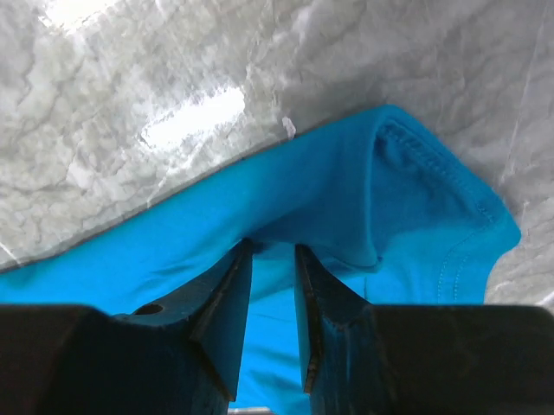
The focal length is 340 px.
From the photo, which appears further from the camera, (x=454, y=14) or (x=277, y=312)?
(x=277, y=312)

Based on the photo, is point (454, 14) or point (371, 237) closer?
point (454, 14)

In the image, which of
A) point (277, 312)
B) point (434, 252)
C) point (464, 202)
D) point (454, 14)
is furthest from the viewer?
point (277, 312)

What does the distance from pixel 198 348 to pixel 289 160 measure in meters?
0.07

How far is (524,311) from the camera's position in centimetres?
3.4

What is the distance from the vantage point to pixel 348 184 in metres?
0.12

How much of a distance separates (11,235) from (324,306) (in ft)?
0.56

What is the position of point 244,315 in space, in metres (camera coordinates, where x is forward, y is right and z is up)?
(0.131, -0.015, -0.042)

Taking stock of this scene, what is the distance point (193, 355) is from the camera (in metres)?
0.06

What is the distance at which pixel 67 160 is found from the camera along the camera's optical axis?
13.1 centimetres

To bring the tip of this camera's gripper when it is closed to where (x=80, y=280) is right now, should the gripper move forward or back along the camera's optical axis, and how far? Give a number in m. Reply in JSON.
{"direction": "forward", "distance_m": 0.029}

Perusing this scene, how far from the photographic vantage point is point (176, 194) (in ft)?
0.45

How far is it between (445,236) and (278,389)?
0.18 meters

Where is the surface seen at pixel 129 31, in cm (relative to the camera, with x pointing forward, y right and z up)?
(9.5, -4.4, 4.9)

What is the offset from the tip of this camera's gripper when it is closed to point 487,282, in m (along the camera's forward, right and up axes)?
(0.009, 0.101, -0.017)

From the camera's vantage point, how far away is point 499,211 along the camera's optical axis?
12.2 centimetres

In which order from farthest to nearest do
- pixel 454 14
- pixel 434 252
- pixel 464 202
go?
pixel 434 252 > pixel 464 202 > pixel 454 14

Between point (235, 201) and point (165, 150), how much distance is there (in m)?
0.03

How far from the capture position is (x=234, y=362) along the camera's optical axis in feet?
0.36

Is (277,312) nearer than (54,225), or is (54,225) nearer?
(54,225)

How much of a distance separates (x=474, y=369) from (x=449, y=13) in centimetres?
8.7

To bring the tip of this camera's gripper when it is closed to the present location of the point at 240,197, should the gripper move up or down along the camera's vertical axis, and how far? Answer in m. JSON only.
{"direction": "up", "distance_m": 0.022}

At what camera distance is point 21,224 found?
0.16 m

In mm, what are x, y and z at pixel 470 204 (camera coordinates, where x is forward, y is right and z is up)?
(122, 67, 0)

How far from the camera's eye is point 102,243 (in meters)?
0.16

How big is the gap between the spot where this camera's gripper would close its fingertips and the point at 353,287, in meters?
0.05

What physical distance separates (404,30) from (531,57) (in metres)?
0.04
